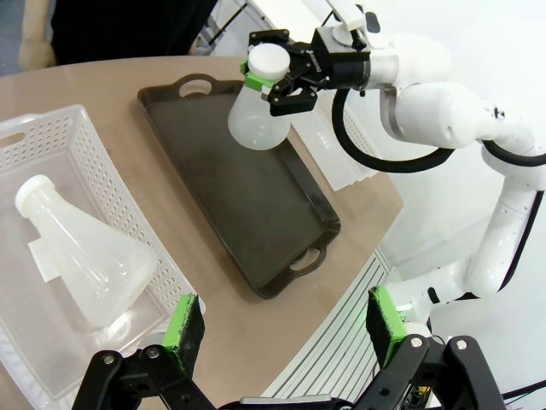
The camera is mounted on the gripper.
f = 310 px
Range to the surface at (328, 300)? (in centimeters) approximately 55.5cm
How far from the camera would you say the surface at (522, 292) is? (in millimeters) approximately 1147mm
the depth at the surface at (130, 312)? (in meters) approximately 0.327m
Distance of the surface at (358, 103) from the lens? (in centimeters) approximately 160.4cm
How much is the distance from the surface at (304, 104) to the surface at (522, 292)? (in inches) approximately 60.6in
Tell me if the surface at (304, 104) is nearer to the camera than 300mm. no
